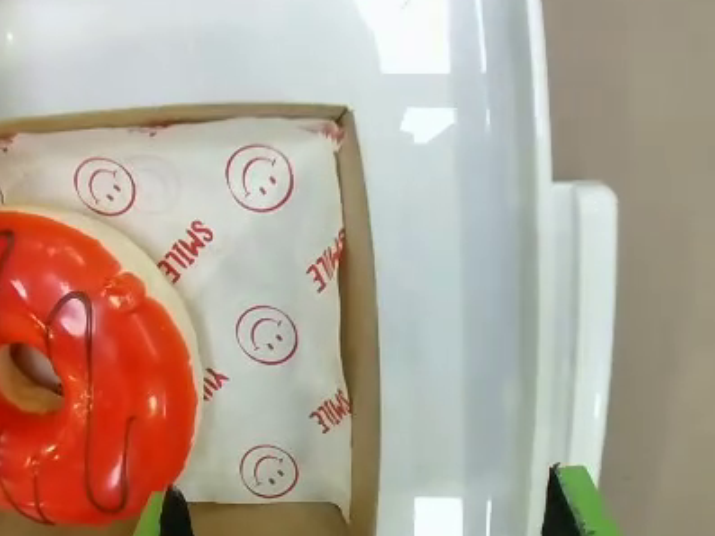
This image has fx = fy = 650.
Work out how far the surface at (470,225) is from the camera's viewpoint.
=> about 17.3 cm
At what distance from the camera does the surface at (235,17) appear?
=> about 16.0 cm
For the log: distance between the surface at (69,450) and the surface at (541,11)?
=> about 17.0 cm
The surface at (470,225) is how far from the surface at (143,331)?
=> about 8.9 cm
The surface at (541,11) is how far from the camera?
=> about 16.0 cm
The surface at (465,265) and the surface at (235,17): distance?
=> about 9.0 cm
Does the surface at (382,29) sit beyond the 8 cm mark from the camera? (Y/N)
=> Y
